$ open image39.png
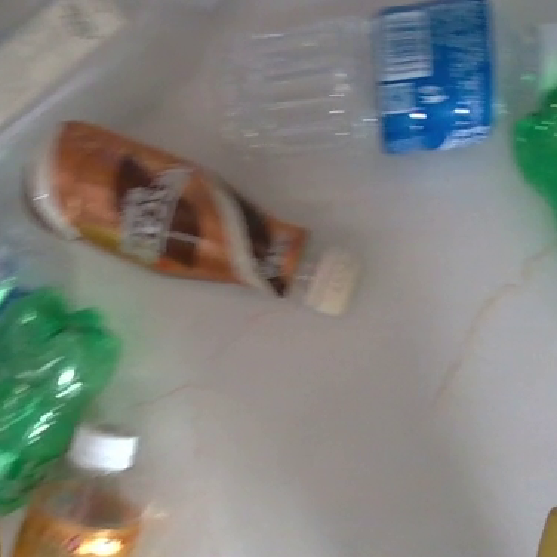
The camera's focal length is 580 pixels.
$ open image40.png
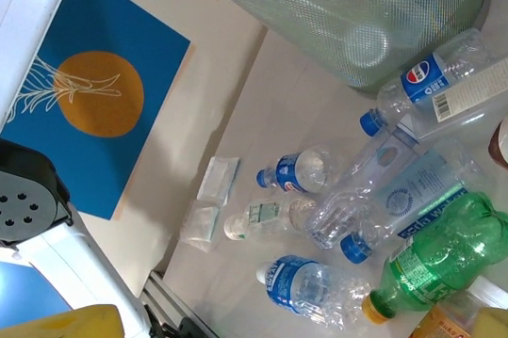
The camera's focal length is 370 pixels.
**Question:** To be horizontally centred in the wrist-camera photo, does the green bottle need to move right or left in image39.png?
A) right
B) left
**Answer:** A

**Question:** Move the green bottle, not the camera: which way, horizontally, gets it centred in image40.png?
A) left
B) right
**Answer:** A

